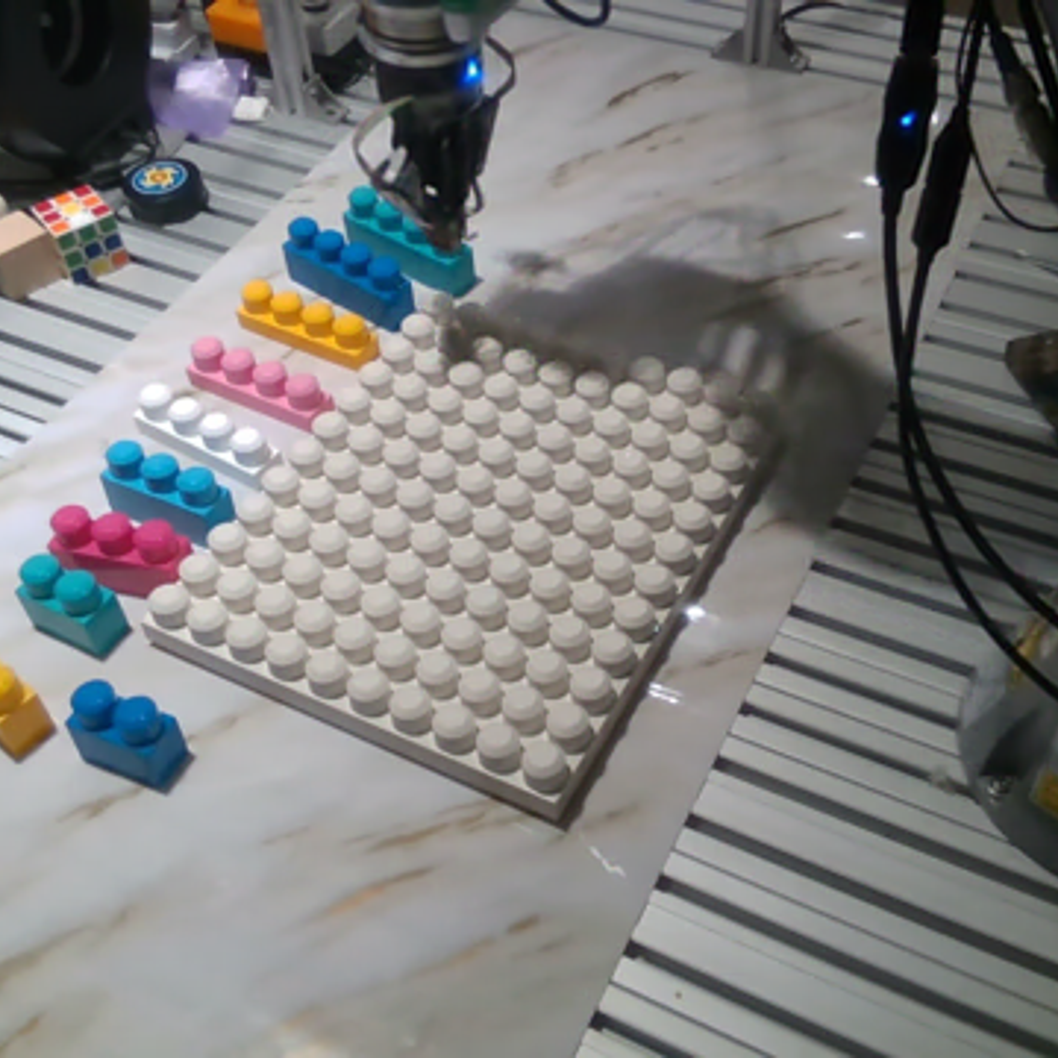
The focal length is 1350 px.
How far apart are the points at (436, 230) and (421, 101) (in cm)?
12.8
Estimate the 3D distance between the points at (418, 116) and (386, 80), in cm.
3.1
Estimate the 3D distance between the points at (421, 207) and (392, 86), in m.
0.092
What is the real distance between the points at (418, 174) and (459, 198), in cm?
4.4
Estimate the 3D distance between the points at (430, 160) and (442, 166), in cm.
1.0
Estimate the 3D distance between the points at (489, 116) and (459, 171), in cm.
4.7
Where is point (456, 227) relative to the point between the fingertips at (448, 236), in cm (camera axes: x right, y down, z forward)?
0.7, -0.6, -0.3
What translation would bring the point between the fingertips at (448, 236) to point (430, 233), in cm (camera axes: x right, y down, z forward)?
-1.2, 0.2, -2.0
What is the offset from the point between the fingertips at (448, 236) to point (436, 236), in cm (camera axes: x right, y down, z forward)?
-0.7, 0.5, -2.2
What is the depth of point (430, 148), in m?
0.961
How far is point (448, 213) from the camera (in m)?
1.019
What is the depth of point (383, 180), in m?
0.953
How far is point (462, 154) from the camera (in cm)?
99.3
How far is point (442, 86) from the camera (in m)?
0.911
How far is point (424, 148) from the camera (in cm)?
95.5
